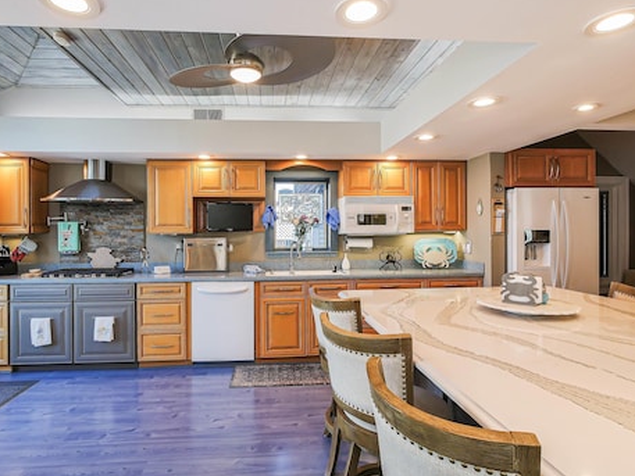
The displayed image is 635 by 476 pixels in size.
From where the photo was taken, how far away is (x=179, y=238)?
4250mm

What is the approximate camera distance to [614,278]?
502 cm

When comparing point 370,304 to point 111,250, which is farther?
point 111,250

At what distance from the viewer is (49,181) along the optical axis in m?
4.06

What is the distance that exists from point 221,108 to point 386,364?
11.6 ft

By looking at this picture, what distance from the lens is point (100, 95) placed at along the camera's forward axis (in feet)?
12.6

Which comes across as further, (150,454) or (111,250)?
(111,250)

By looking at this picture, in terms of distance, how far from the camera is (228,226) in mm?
4045

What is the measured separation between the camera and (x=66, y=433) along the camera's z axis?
94.0 inches

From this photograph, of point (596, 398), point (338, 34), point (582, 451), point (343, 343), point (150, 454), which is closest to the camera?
point (582, 451)

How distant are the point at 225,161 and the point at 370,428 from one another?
3.23m

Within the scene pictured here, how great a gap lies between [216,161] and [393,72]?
1.97 m

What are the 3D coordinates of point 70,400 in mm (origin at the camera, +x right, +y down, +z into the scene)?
(-1973, 1295, 2864)

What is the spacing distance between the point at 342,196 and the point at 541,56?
8.28ft

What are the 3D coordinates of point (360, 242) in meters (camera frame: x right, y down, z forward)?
(0.49, 0.05, 4.37)

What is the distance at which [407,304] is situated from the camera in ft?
7.38

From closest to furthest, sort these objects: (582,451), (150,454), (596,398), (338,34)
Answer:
1. (582,451)
2. (596,398)
3. (338,34)
4. (150,454)

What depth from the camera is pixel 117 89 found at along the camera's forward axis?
3.59 m

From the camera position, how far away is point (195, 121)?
11.8 ft

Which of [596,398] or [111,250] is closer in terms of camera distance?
[596,398]

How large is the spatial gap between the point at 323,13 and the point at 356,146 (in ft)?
7.91

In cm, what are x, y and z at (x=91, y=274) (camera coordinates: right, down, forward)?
(-235, 37, 374)

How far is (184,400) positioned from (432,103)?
2.93 m
